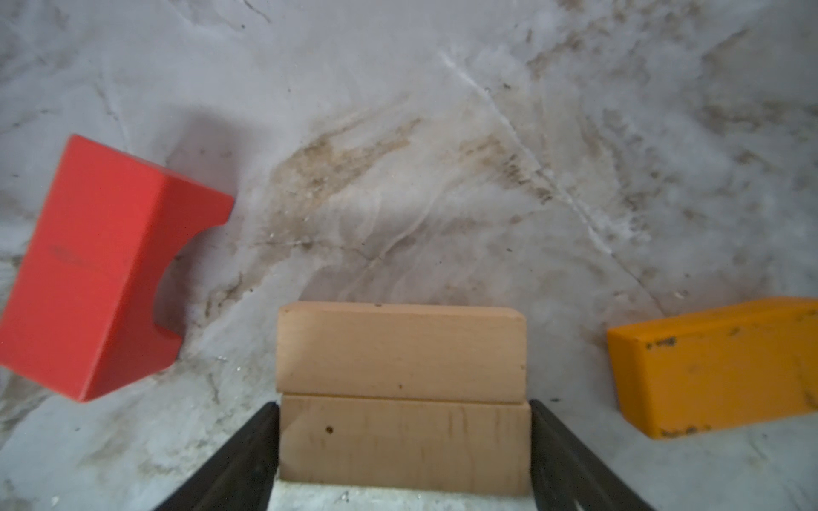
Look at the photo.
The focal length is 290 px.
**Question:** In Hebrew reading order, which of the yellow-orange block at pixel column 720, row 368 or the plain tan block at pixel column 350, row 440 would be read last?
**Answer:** the plain tan block

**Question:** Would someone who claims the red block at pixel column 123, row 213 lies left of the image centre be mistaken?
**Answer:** no

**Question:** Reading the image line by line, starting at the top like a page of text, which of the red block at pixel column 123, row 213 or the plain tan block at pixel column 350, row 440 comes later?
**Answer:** the plain tan block

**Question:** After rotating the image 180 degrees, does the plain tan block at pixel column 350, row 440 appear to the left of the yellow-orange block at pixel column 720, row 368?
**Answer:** no

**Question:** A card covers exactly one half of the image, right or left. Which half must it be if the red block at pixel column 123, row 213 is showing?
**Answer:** right

